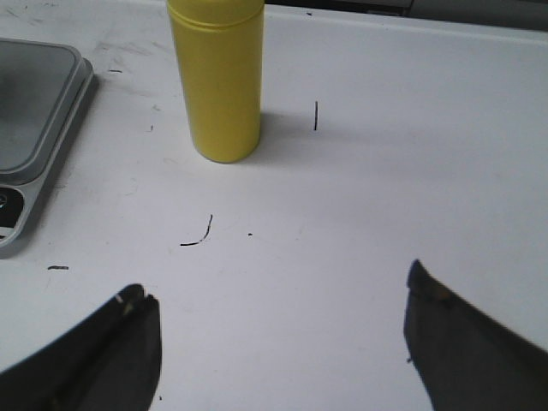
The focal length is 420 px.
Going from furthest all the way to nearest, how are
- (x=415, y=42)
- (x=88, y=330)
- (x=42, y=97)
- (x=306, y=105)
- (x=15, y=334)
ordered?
(x=415, y=42), (x=306, y=105), (x=42, y=97), (x=15, y=334), (x=88, y=330)

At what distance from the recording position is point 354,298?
1.061 ft

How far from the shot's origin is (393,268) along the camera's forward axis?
0.338 metres

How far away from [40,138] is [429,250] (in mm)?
327

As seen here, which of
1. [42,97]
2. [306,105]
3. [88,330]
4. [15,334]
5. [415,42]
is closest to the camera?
[88,330]

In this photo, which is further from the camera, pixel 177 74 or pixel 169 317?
pixel 177 74

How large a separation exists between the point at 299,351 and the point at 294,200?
0.125m

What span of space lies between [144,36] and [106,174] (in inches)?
7.18

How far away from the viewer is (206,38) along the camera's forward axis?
267 mm

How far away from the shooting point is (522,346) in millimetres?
78

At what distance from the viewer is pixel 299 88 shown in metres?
0.438

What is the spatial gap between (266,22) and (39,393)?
483mm

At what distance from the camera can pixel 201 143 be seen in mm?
369

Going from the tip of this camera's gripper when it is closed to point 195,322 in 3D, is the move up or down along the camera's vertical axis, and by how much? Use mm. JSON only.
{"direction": "down", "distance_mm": 60}

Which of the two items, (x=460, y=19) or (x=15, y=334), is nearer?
(x=15, y=334)

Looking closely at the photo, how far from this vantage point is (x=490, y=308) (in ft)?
1.065

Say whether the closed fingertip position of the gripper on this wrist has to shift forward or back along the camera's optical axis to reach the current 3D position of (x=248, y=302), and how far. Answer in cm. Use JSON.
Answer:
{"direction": "forward", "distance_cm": 20.1}

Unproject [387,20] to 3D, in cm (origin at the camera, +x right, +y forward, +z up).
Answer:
(13.7, 50.0, 20.6)

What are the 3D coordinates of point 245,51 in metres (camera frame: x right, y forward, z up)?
(-0.017, 0.282, 0.096)

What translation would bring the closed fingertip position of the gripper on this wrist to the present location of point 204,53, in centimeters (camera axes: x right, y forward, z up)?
(-4.7, 16.0, 12.5)

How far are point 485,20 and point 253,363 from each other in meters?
0.476

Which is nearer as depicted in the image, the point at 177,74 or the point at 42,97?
the point at 42,97

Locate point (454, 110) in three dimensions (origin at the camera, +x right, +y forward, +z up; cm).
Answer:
(18.6, 43.2, 8.6)

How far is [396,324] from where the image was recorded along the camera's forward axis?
0.314 metres

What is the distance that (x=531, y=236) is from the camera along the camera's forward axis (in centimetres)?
36.0

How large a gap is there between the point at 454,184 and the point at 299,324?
7.63 inches

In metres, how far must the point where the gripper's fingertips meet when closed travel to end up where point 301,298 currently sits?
0.211
